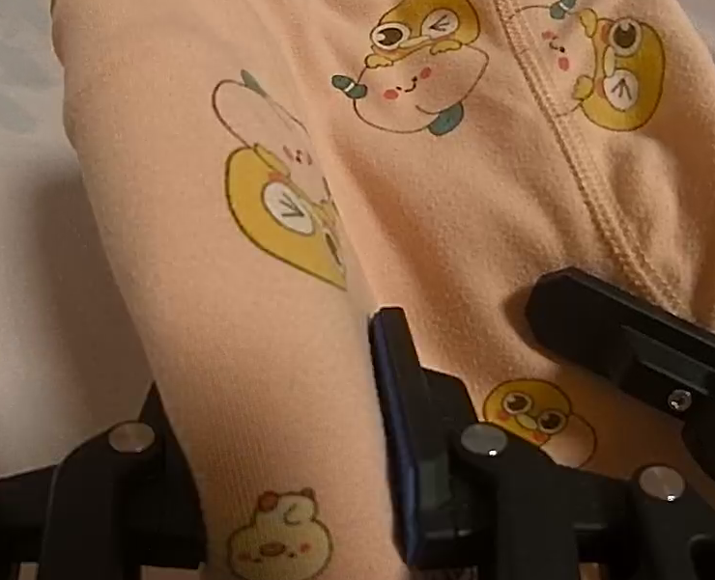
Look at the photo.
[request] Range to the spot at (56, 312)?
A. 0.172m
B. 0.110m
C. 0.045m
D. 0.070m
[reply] A
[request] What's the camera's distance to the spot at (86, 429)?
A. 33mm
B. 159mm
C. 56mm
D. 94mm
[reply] B
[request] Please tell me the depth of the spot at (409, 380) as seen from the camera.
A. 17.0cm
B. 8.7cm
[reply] B
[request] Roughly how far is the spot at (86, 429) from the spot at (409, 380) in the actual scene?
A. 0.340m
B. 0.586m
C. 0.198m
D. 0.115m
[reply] D
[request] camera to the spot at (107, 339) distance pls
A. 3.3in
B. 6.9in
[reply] B
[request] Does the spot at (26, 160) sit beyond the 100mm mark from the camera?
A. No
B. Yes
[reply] B
